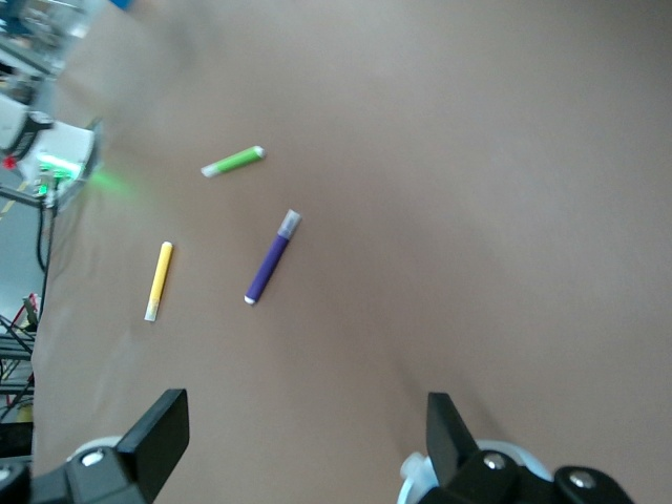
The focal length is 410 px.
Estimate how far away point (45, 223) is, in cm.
106.3
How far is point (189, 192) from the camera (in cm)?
70.7
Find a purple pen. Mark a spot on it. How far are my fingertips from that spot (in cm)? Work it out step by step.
Where the fingertips would meet: pixel (311, 401), depth ≈ 16.4 cm
Purple pen: pixel (292, 217), depth ≈ 52.6 cm
Ahead = object depth − fingertip depth = 52.6 − 16.4 = 36.2 cm
Right of the fingertips ≈ -4.9 cm
Down from the fingertips ≈ -10.6 cm
Distance = √(ahead² + right² + down²) = √(36.2² + (-4.9)² + (-10.6)²) = 38.0 cm
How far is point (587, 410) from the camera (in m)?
0.30
